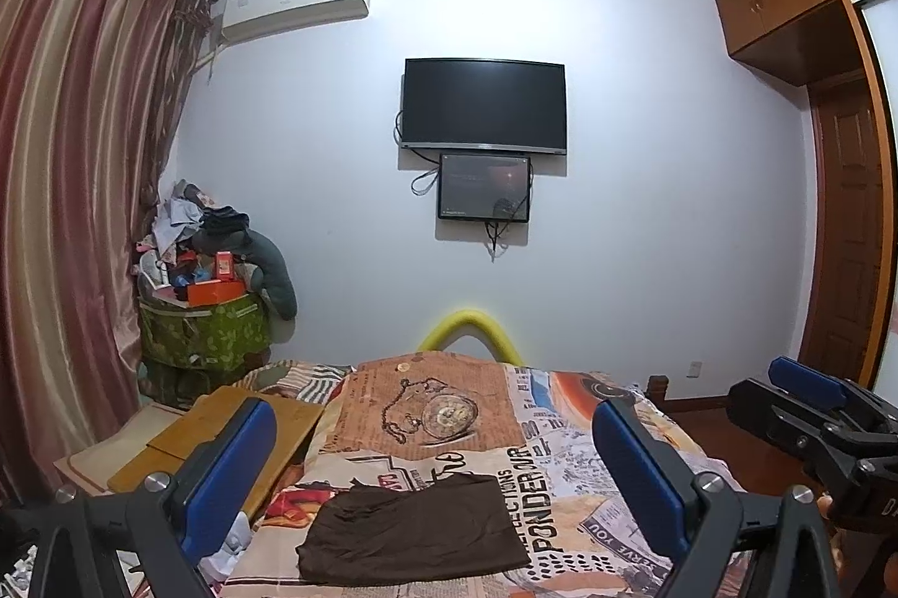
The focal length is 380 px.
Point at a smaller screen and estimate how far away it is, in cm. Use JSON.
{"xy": [484, 187], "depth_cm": 152.8}
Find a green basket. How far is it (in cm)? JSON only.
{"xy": [204, 334], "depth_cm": 134.6}
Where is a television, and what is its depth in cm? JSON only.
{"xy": [486, 105], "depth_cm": 145.6}
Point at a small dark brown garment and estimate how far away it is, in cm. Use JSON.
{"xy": [414, 529], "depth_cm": 40.7}
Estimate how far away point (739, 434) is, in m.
1.417
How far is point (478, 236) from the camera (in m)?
1.644
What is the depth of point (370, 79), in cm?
154.7
